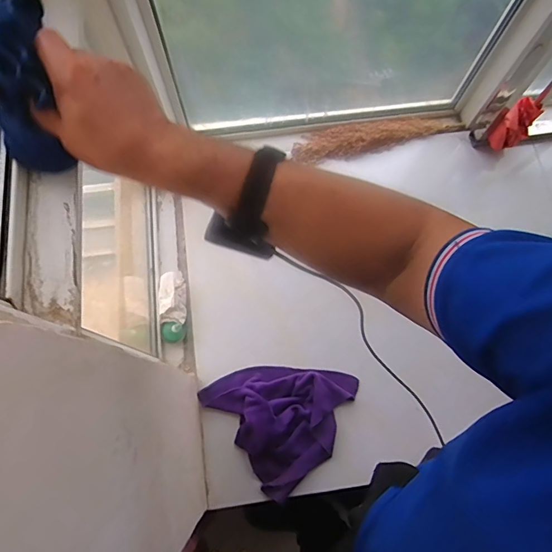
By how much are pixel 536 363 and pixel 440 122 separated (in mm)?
879

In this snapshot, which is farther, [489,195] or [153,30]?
[489,195]

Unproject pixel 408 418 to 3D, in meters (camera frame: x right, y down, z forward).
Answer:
(0.244, 0.263, 0.776)

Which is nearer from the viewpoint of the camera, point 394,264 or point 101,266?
point 394,264

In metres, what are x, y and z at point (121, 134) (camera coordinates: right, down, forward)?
(-0.124, -0.114, 0.338)

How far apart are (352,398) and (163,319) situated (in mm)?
393

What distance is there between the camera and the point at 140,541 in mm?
370

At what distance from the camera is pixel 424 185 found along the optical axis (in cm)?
102.4

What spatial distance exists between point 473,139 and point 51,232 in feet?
3.014

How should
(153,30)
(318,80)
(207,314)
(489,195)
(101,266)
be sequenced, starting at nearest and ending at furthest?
(153,30) < (207,314) < (318,80) < (489,195) < (101,266)

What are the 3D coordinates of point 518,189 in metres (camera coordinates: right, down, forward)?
(0.614, -0.220, 1.068)

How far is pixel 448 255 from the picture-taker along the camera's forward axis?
31.4 centimetres

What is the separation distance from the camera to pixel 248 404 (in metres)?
0.754

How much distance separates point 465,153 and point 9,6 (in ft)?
3.094

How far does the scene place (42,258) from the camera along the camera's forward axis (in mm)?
361

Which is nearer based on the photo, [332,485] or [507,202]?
[332,485]

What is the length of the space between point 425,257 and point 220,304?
0.534 meters

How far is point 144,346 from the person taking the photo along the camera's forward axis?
0.793m

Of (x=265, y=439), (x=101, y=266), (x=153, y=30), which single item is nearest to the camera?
(x=153, y=30)

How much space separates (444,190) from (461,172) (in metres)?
0.057

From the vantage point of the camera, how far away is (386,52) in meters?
0.878

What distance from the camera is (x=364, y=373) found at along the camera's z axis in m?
0.805

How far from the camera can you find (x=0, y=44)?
0.315 metres
